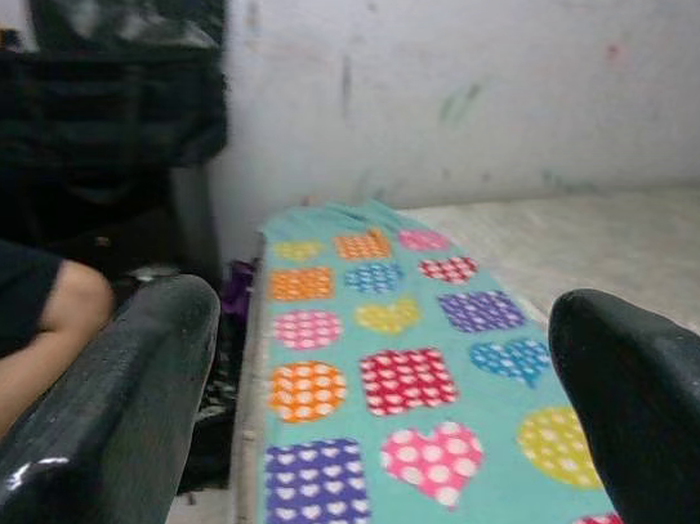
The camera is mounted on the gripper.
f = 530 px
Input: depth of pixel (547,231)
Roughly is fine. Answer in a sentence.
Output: Pixel (547,231) is at a depth of 1.24 m.
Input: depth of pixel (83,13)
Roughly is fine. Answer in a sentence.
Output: Pixel (83,13) is at a depth of 1.16 m.
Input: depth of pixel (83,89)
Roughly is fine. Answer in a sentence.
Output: Pixel (83,89) is at a depth of 0.91 m.
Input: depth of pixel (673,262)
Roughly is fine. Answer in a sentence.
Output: Pixel (673,262) is at a depth of 1.05 m.
